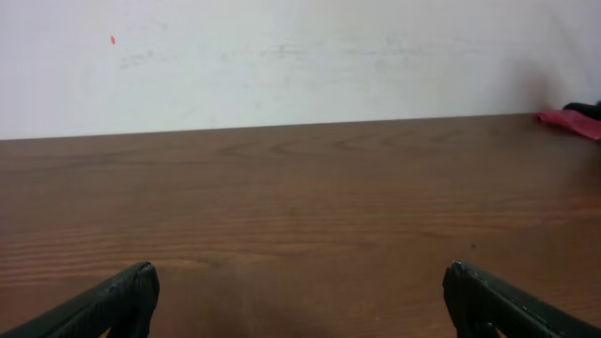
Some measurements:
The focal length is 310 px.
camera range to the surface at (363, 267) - 12.4 inches
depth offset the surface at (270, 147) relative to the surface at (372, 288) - 9.6 inches
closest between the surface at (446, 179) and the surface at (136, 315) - the surface at (136, 315)
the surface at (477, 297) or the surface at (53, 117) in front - the surface at (477, 297)
